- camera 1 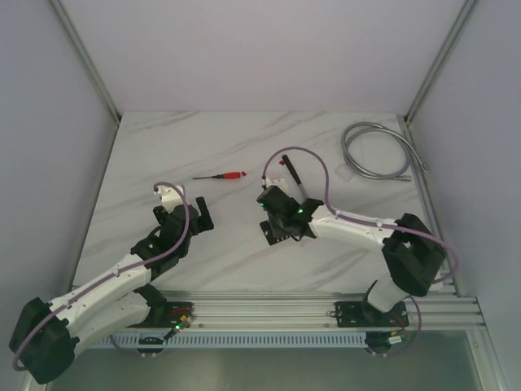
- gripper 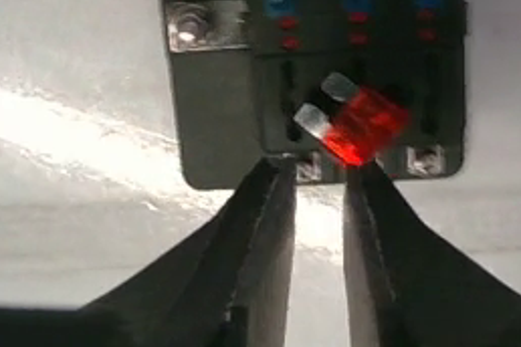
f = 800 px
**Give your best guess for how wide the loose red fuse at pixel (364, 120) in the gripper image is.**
0.8 inches

